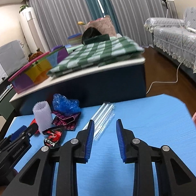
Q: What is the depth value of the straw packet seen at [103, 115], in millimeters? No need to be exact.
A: 227
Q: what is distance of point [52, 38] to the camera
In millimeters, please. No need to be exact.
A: 1777
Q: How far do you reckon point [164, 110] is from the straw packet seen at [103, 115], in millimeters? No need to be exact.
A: 141
